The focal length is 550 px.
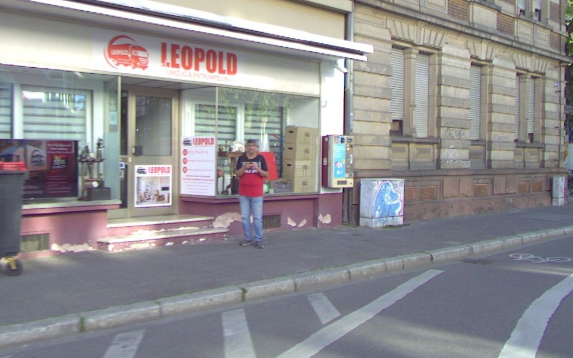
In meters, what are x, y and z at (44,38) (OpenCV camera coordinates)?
(-3.29, -1.87, 7.07)

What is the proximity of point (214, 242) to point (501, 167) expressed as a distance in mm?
10738

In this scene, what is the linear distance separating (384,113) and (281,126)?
8.04ft

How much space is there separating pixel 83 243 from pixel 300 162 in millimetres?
4727

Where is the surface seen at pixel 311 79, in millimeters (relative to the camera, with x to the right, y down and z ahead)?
(466, -1873, 11029)

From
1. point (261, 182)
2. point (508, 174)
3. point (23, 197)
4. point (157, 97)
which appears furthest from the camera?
point (508, 174)

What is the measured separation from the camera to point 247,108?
11230 millimetres

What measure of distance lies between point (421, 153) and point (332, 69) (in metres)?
3.99

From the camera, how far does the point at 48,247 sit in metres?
7.37

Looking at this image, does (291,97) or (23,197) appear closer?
(23,197)

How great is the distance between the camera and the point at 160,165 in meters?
9.59

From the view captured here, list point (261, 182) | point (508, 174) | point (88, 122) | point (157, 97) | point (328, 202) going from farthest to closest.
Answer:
point (508, 174) → point (328, 202) → point (157, 97) → point (261, 182) → point (88, 122)

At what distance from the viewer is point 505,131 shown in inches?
680

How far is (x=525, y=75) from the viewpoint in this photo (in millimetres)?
18685

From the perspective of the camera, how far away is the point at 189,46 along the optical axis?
8.88m

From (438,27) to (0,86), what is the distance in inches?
420

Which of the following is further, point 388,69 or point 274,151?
point 388,69

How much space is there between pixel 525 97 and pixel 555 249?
364 inches

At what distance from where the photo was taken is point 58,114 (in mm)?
8249

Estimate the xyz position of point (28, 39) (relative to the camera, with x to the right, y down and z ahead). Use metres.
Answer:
(-3.46, -1.81, 6.89)

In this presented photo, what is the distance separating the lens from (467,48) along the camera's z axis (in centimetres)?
1549

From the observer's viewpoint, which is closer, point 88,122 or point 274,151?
point 88,122

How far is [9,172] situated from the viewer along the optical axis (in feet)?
19.8
